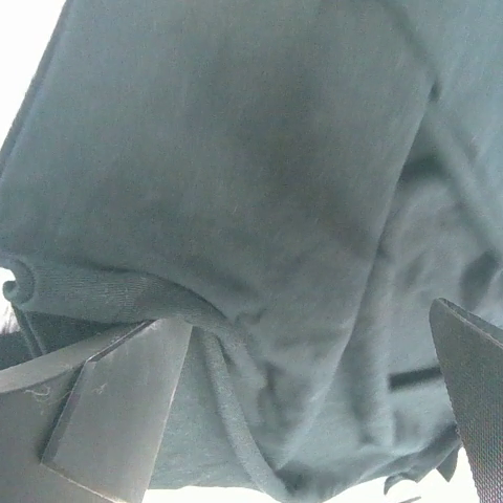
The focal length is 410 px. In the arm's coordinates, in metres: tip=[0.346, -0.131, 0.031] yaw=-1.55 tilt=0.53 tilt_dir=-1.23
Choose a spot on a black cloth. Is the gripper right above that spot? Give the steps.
Black cloth: pixel (280, 173)
Where the gripper would land: (289, 281)
Error right in the image ≈ 0.003 m
Error up in the image ≈ 0.042 m
Image right, in the arm's axes = (cos(yaw), sin(yaw)) = (cos(-1.55), sin(-1.55)) = (0.021, -1.000)
Image up, in the arm's axes = (-sin(yaw), cos(yaw)) = (1.000, 0.021)
Move = error right · image right + error up · image up = 0.003 · (0.021, -1.000) + 0.042 · (1.000, 0.021) = (0.042, -0.002) m
New position = tip + move = (0.346, -0.131) + (0.042, -0.002) = (0.388, -0.133) m
Length of the move = √(0.042² + (-0.002)²) = 0.042 m
Lined up (within 0.02 m)? 0.042 ≥ 0.02, so no
